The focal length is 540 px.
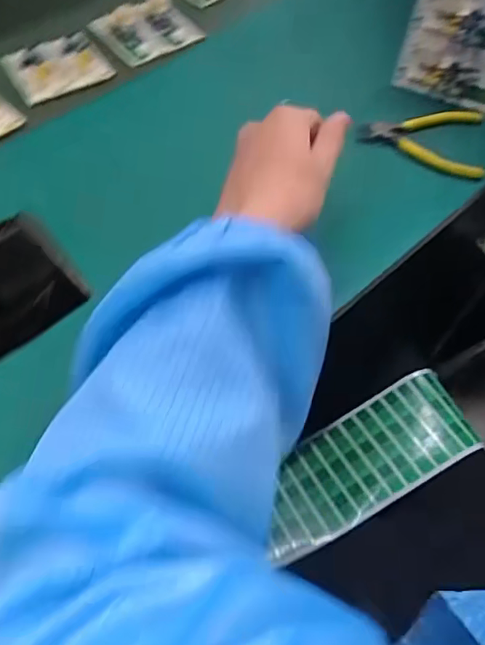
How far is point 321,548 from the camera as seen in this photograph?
0.50 metres

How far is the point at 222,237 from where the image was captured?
299 mm

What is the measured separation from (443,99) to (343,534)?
1.461ft

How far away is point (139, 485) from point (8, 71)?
0.51m

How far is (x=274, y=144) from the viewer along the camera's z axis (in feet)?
1.19

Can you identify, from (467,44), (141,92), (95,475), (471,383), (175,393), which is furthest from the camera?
(471,383)

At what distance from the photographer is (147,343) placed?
0.29 metres

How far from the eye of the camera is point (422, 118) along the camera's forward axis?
544 mm

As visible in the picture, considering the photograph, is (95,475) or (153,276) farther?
(153,276)

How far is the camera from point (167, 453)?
252 millimetres

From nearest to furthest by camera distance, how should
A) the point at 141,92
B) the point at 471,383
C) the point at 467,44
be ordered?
1. the point at 467,44
2. the point at 141,92
3. the point at 471,383

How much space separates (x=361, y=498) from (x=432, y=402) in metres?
0.13

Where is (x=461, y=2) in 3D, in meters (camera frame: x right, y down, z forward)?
(0.205, -0.300, 0.511)

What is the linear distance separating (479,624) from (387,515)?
31.2 centimetres

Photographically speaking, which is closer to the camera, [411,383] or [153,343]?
[153,343]

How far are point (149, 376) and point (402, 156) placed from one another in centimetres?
36.4

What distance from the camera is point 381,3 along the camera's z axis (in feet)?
2.36

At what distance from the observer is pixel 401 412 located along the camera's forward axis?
0.57 metres

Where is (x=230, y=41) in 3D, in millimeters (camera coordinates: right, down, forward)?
(-15, -336, 648)

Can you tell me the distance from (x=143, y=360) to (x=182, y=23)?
0.51 m

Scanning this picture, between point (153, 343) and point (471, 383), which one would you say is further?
point (471, 383)

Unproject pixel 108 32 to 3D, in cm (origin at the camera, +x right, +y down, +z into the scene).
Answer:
(-15.3, -33.2, 61.7)

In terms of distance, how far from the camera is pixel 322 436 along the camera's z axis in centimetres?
56.0
